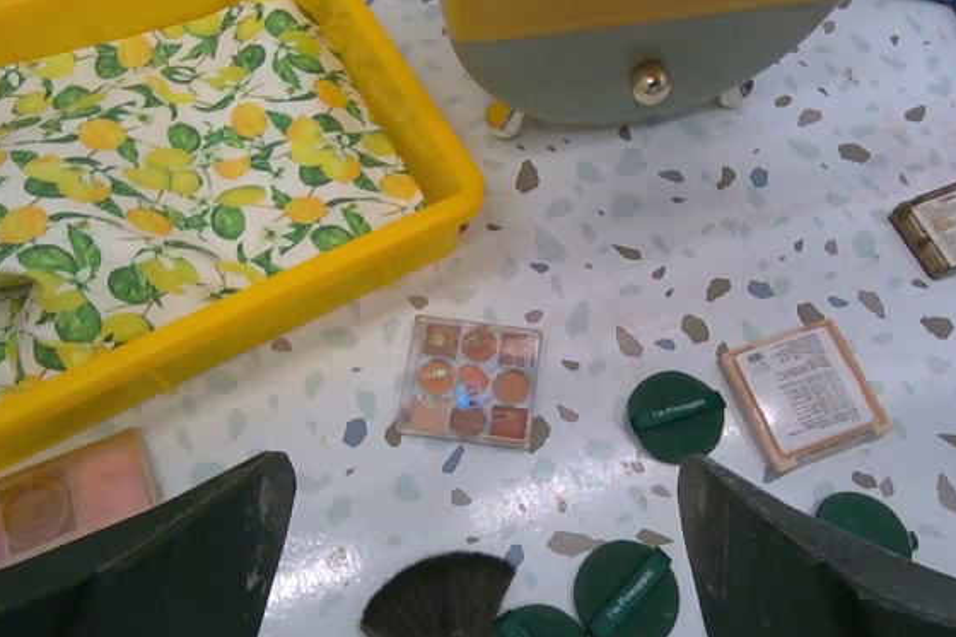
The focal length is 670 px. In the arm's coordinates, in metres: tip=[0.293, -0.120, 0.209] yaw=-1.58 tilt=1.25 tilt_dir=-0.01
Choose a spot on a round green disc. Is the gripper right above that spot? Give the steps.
Round green disc: pixel (615, 562)
Going straight down, the gripper lands at: (488, 564)
Gap right in the picture ≈ 0.062 m
Gap up in the picture ≈ 0.002 m
Picture right, in the arm's axes = (cos(yaw), sin(yaw)) = (cos(-1.58), sin(-1.58)) = (-0.009, -1.000)
Picture up, in the arm's axes = (-sin(yaw), cos(yaw)) = (1.000, -0.009)
Move = gap right · picture right + gap up · picture up = 0.062 · (-0.009, -1.000) + 0.002 · (1.000, -0.009) = (0.001, -0.062) m
New position = tip + move = (0.293, -0.120) + (0.001, -0.062) = (0.294, -0.182) m
Length of the move = √(0.001² + (-0.062)²) = 0.062 m
Lined up (within 0.02 m)? 0.062 ≥ 0.02, so no
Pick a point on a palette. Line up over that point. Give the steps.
Palette: pixel (470, 378)
Going straight down, the gripper lands at: (488, 564)
Gap right in the picture ≈ -0.012 m
Gap up in the picture ≈ 0.095 m
Picture right, in the arm's axes = (cos(yaw), sin(yaw)) = (cos(-1.58), sin(-1.58)) = (-0.009, -1.000)
Picture up, in the arm's axes = (-sin(yaw), cos(yaw)) = (1.000, -0.009)
Move = gap right · picture right + gap up · picture up = -0.012 · (-0.009, -1.000) + 0.095 · (1.000, -0.009) = (0.095, 0.011) m
New position = tip + move = (0.293, -0.120) + (0.095, 0.011) = (0.388, -0.109) m
Length of the move = √(0.095² + 0.011²) = 0.096 m
Lined up before the move (within 0.02 m)? 0.096 ≥ 0.02, so no
